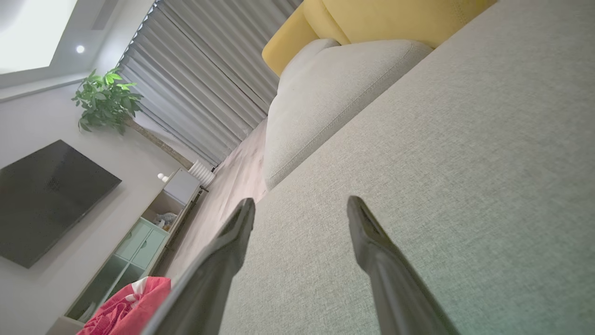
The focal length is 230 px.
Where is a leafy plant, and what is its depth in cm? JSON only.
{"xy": [104, 98], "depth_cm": 259.7}
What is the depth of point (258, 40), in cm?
316.5
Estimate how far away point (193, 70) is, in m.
3.333
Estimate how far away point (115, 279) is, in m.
1.852
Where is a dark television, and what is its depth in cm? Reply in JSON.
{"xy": [47, 200], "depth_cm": 189.6}
